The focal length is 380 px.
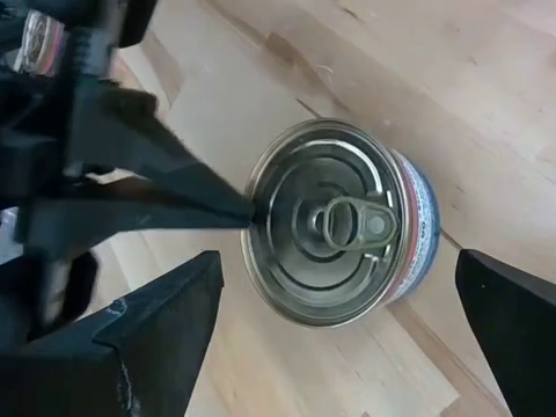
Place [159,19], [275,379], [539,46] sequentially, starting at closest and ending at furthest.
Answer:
1. [539,46]
2. [275,379]
3. [159,19]

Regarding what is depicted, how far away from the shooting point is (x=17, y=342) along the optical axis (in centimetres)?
17.7

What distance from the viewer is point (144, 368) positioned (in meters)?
0.066

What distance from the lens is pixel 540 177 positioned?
135 millimetres

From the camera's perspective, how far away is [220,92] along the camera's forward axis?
27.6 centimetres

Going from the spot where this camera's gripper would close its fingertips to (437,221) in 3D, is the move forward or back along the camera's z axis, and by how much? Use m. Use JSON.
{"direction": "forward", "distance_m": 0.048}

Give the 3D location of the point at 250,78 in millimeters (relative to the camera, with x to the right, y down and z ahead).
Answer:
(-18, -88, 255)

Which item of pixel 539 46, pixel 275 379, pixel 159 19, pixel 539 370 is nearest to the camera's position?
pixel 539 370

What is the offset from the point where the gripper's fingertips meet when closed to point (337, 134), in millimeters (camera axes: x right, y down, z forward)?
(4, -48, 44)

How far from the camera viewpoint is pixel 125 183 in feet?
0.586

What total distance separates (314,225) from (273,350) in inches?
3.98

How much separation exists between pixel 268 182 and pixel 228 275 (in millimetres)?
104

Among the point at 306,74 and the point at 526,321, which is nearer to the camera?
the point at 526,321

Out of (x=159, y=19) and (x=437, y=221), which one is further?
(x=159, y=19)

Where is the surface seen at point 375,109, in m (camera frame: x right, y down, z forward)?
(0.050, -0.050, 0.187)

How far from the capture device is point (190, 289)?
0.275 ft

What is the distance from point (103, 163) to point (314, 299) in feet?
0.332

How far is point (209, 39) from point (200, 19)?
2.5 centimetres

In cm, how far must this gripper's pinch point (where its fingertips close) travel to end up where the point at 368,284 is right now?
3.5

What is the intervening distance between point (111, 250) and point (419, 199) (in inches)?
12.43

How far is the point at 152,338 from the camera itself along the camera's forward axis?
0.069m

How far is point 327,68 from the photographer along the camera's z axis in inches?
8.29

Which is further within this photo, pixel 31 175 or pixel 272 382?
pixel 272 382

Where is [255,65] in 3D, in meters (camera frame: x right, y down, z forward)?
(-0.014, -0.096, 0.253)

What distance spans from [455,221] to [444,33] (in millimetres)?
87

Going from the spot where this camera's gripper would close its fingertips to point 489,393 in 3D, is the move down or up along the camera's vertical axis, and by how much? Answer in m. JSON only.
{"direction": "down", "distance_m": 0.056}

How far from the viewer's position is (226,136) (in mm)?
267
